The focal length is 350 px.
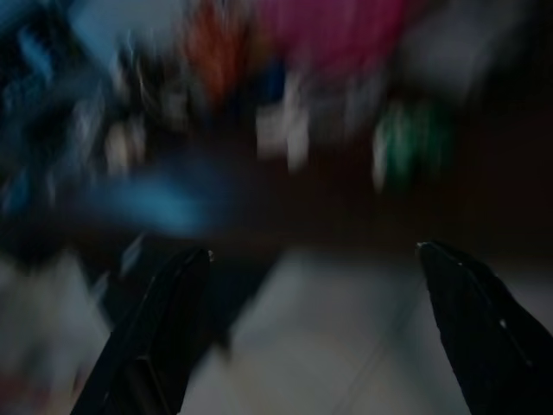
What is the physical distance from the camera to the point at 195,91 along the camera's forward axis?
1.509ft

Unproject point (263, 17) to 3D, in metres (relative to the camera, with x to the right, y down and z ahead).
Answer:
(-0.017, -0.188, 0.344)

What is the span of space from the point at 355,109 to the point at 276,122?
79 mm

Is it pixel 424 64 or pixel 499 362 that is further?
pixel 424 64

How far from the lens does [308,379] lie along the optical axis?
0.878 metres

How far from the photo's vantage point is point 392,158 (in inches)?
9.06

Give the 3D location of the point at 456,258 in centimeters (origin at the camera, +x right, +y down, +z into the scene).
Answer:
(4.4, 1.3, 8.7)

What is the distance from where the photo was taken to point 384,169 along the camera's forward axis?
0.775ft

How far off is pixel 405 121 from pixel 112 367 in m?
0.218

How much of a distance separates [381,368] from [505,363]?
2.776 ft

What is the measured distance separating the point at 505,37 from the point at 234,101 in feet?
0.896

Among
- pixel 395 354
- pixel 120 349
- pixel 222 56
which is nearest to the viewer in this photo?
pixel 120 349

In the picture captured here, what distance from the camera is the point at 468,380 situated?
0.269 ft

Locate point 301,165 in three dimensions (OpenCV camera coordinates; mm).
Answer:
(16, -34, 279)

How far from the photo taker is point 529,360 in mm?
64

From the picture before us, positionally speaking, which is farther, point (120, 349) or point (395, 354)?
point (395, 354)

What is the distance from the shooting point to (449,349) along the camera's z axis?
92 millimetres

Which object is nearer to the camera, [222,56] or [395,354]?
[222,56]

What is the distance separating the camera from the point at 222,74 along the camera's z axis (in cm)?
40.5

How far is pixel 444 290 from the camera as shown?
0.308ft

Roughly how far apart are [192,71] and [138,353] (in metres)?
0.427

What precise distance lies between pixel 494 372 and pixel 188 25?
1.373ft

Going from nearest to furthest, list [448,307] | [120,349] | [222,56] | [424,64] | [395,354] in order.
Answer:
[120,349]
[448,307]
[424,64]
[222,56]
[395,354]
